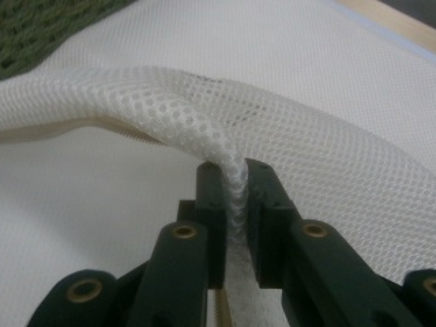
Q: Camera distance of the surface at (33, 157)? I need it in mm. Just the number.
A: 197
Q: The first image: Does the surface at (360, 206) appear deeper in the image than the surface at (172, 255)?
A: yep
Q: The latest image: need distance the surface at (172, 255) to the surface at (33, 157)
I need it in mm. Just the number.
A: 181
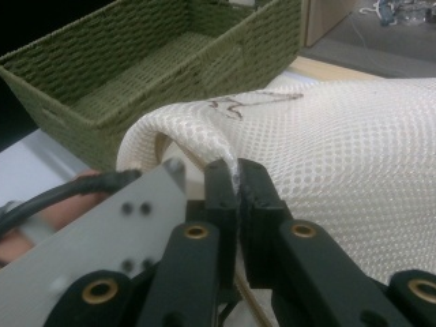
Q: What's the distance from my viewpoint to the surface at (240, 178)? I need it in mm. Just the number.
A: 103
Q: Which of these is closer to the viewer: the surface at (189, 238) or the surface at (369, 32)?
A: surface at (189, 238)
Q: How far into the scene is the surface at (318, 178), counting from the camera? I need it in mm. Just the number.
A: 140
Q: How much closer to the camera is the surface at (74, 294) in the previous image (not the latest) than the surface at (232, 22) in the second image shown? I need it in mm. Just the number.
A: 497
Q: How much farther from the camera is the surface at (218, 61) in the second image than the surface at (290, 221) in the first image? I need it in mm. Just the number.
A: 289
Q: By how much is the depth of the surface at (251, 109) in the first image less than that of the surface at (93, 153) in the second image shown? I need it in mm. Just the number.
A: 196
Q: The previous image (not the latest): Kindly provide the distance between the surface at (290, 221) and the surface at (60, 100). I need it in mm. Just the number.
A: 87
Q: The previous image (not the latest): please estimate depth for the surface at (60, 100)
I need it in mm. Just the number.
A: 102
